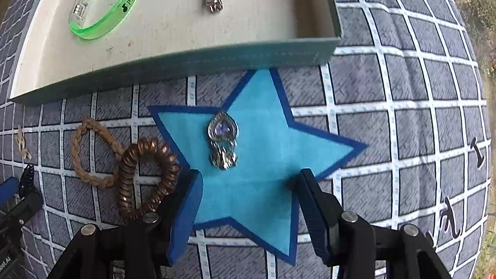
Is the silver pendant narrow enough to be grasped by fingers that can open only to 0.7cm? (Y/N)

N.

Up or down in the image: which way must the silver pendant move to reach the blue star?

Down.

